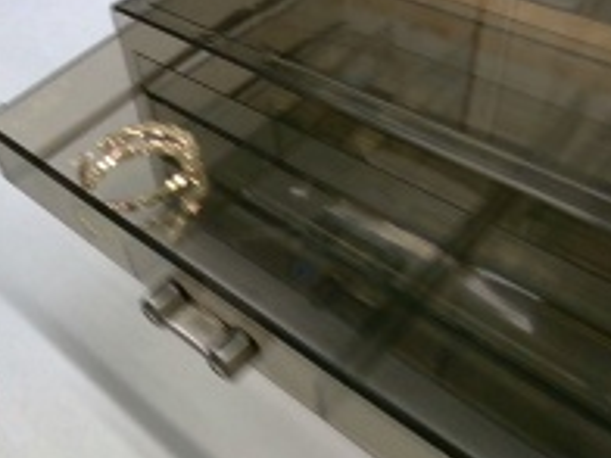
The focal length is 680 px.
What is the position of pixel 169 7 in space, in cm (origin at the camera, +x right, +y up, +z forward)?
(-5.2, 8.5, 25.7)

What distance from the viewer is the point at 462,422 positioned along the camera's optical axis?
0.244 metres

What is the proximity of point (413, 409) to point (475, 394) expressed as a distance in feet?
0.073

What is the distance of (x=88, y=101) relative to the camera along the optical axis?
24.8cm

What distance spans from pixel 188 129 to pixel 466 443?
0.152m

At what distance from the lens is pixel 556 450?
22.9 centimetres

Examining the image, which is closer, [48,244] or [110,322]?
[110,322]

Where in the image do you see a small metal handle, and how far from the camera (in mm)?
(197, 328), 172 mm

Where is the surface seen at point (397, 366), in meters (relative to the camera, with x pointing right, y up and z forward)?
(0.034, -0.052, 0.260)

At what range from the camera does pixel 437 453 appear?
0.137 m

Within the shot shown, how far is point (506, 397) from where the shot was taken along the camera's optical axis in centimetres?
23.5

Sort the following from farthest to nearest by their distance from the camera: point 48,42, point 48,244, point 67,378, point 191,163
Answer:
point 48,42 → point 48,244 → point 67,378 → point 191,163

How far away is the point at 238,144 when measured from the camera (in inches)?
9.86

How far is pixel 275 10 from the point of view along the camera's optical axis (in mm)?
308

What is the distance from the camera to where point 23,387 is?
10.16 inches

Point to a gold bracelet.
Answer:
[148,179]

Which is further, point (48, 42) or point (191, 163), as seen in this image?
point (48, 42)

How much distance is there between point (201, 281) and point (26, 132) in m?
0.110

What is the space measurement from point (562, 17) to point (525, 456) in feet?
0.572
